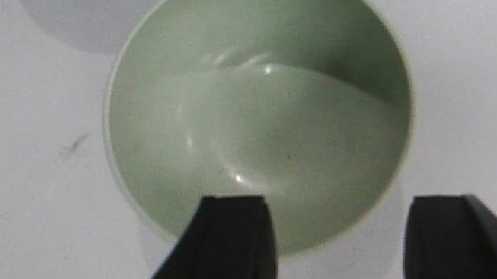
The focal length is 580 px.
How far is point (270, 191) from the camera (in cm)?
29.1
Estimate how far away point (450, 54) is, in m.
0.304
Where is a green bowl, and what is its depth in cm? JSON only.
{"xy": [260, 82], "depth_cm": 30.8}
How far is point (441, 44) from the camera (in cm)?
30.5
